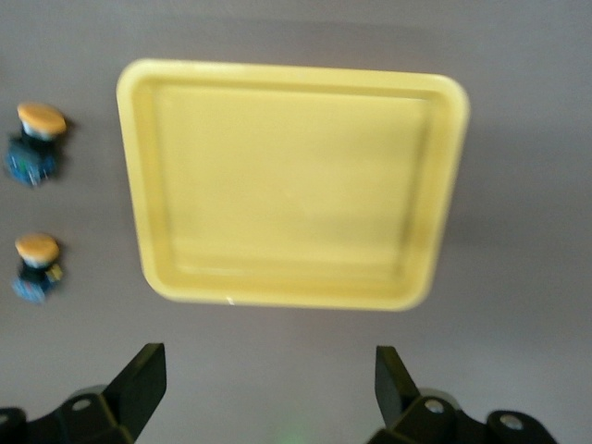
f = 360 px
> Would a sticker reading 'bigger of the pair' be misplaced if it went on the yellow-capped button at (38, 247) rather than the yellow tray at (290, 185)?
Yes
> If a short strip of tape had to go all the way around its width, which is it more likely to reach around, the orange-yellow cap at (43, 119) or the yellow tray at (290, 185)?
The orange-yellow cap
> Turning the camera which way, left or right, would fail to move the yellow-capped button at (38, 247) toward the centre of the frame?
Right
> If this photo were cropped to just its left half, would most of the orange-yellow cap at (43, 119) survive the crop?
Yes
